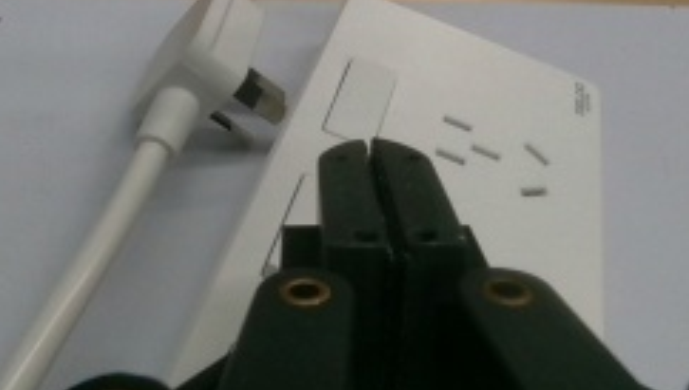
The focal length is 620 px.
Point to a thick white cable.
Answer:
(81, 274)

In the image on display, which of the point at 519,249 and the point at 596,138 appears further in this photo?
the point at 596,138

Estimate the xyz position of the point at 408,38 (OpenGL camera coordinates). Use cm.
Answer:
(1.9, 4.7, -18.6)

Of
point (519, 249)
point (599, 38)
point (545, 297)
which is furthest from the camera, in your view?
point (599, 38)

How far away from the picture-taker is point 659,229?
8.12 inches

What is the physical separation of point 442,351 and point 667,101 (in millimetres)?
216

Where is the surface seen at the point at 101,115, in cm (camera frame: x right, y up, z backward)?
(-6.8, 2.2, -16.8)

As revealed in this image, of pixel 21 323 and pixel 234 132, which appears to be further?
pixel 234 132

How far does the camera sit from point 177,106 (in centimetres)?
14.6

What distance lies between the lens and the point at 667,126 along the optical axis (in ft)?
0.786

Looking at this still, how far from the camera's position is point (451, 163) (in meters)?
0.161

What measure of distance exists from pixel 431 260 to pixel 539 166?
105 millimetres

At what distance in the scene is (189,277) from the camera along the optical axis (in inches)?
5.90

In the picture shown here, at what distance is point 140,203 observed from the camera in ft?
0.437

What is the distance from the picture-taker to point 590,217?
164 millimetres

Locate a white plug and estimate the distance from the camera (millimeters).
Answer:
(206, 49), 146 millimeters

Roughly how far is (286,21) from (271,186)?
0.094 meters

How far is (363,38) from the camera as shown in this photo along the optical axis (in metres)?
0.180

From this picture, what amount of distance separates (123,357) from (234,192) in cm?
5.2
